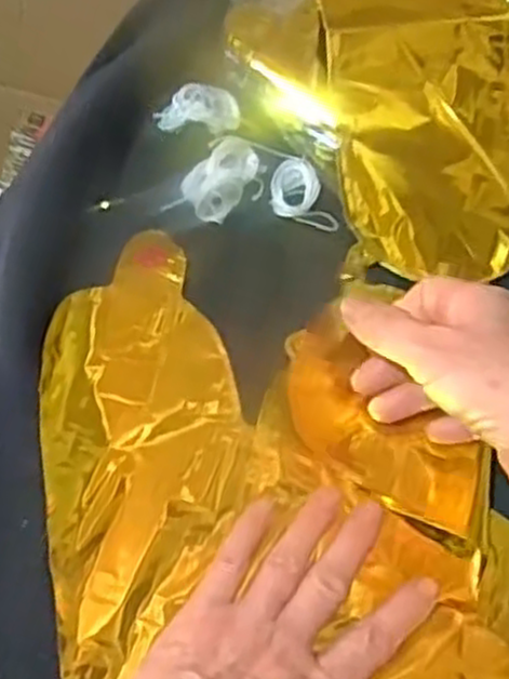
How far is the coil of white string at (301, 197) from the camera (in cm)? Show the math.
Edges: (293, 157), (326, 232)
True size ≈ 5.2 cm
Size in the image = √((326 − 293)² + (232 − 157)²) = 82 px
Focal length ≈ 830 px
Distance = focal length × true size / size in the image = 830 × 5.2 / 82 = 52.6 cm
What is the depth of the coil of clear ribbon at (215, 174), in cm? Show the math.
Edges: (252, 147), (194, 210)
True size ≈ 5.3 cm
Size in the image = √((252 − 194)² + (210 − 147)²) = 86 px
Distance = focal length × true size / size in the image = 830 × 5.3 / 86 = 51.2 cm
